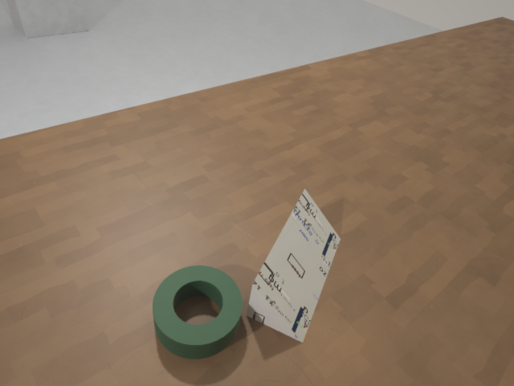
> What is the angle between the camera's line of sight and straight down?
48 degrees
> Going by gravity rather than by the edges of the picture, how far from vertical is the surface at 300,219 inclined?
47 degrees
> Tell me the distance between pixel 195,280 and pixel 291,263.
3 in
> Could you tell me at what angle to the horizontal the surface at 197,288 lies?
90 degrees
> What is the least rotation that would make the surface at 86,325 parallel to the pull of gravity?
90 degrees
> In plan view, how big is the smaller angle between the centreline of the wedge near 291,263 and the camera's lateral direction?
66 degrees
